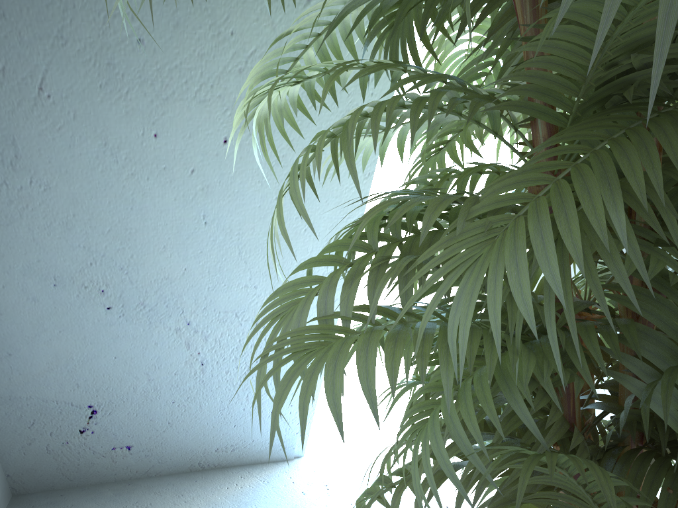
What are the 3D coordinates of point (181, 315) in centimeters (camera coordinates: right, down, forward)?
(-48, 19, 179)

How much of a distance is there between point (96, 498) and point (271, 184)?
1446 millimetres

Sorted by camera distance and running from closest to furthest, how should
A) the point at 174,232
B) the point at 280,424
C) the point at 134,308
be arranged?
the point at 174,232
the point at 134,308
the point at 280,424

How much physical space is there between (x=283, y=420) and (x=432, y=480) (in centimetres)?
188

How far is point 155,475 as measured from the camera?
2.34 meters

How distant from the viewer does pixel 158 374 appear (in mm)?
1938

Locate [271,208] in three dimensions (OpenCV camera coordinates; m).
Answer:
(-0.18, -0.13, 1.60)

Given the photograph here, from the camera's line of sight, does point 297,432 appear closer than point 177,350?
No

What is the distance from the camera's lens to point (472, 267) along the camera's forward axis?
431mm

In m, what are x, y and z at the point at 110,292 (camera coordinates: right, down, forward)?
(-0.65, 0.11, 1.66)

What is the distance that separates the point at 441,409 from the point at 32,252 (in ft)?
4.34

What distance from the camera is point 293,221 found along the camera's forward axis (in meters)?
1.65

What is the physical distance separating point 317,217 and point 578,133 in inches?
46.8

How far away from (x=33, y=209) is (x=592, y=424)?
4.31 ft

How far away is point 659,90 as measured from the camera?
0.54 meters

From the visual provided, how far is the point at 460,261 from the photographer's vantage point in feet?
1.44

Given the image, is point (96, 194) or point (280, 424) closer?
point (96, 194)

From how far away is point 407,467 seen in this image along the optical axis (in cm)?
80

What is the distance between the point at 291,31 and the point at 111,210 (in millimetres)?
906

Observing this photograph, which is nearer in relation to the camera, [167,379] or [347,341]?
[347,341]

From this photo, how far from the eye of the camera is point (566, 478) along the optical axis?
0.53 metres

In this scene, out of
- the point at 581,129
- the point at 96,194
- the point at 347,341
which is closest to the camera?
the point at 347,341

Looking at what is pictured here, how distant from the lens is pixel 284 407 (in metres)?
2.24
